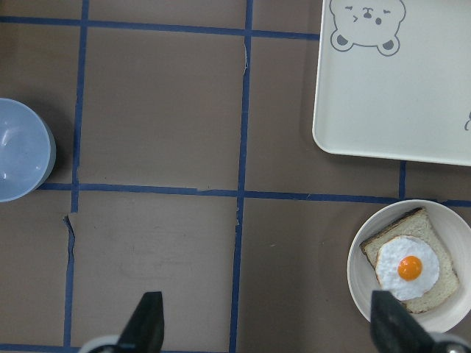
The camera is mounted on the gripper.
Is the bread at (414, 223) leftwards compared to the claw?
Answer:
Nope
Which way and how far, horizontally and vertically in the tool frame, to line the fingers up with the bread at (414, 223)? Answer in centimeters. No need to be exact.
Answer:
Right by 24 centimeters and down by 5 centimeters
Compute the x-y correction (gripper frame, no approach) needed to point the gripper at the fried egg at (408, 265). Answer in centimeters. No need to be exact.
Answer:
Right by 22 centimeters and down by 10 centimeters
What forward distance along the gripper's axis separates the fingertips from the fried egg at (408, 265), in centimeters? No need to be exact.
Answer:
31 centimeters
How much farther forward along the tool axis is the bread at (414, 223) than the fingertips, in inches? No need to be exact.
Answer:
13 inches
